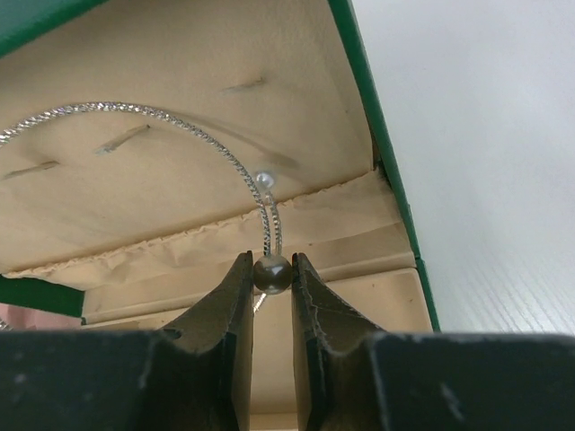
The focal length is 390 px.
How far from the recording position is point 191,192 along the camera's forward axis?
16.0 centimetres

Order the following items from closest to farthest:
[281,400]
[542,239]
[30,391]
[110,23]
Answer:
[30,391], [110,23], [542,239], [281,400]

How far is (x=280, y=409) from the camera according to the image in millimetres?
263

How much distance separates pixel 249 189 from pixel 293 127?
0.137 feet

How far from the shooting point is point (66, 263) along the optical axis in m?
0.207

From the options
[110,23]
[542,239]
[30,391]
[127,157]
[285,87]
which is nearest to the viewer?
[30,391]

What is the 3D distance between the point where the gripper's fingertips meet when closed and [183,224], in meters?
0.057

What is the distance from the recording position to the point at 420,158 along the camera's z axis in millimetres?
258

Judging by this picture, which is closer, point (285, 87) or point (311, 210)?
point (285, 87)

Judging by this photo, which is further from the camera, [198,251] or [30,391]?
[198,251]

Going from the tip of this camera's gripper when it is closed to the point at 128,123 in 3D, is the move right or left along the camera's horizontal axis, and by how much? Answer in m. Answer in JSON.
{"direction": "left", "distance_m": 0.044}

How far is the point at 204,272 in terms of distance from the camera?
0.231 m

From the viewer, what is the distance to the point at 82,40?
0.091 m

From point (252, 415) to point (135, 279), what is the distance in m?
0.124

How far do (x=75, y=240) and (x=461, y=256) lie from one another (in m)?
0.219

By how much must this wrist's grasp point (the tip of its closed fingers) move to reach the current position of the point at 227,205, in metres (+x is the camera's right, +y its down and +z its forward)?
(-0.021, -0.022, 0.021)

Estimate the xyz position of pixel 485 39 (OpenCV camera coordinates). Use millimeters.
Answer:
(129, -114, 254)

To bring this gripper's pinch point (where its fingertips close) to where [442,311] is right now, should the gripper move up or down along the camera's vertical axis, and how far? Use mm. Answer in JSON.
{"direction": "down", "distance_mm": 41}

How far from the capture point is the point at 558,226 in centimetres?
22.6

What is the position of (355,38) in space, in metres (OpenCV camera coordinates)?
(0.014, -0.037, 0.080)

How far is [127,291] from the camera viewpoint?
25.0 centimetres

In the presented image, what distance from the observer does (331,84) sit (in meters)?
0.111

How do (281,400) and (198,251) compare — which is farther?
(281,400)

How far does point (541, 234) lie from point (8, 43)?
0.258 m

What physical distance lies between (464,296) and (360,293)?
0.205 feet

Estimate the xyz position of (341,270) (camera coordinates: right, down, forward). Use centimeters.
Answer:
(2.8, 2.9, 20.4)

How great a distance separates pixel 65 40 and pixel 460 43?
9.79 inches
